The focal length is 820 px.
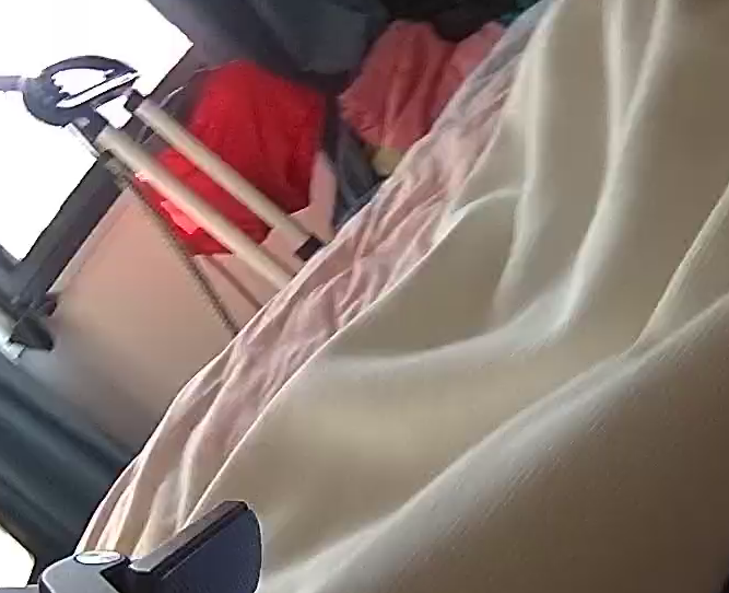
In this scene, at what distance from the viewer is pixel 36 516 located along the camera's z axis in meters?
1.735

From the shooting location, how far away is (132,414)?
182.8cm

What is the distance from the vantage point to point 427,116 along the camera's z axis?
1.352 metres

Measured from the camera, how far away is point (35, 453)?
5.685 feet

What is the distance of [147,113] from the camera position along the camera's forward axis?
1.279 meters

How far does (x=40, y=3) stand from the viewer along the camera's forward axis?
1654mm

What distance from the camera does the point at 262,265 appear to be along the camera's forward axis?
120.2 cm

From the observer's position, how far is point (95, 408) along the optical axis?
5.955 feet
